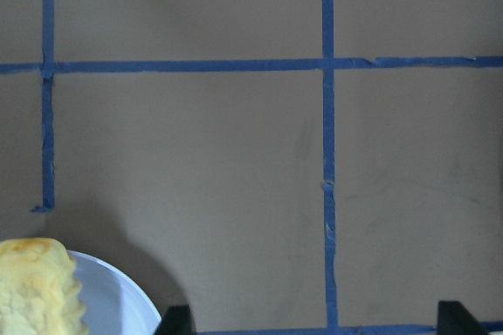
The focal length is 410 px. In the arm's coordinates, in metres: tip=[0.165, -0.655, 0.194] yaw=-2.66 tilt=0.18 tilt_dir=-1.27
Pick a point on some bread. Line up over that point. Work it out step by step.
Bread: at (44, 331)
Where the gripper would land: (289, 246)
Offset right in the image ≈ -0.182 m
Offset up in the image ≈ -0.049 m
Image right, in the arm's axes = (cos(yaw), sin(yaw)) = (cos(-2.66), sin(-2.66)) = (-0.886, -0.463)
Image up, in the arm's axes = (-sin(yaw), cos(yaw)) = (0.463, -0.886)
Move = offset right · image right + offset up · image up = -0.182 · (-0.886, -0.463) + (-0.049) · (0.463, -0.886) = (0.139, 0.128) m
Goal = tip + move = (0.165, -0.655) + (0.139, 0.128) = (0.304, -0.527) m
Distance to move = √(0.139² + 0.128²) = 0.189 m
Already lined up (within 0.02 m)? 0.189 ≥ 0.02, so no
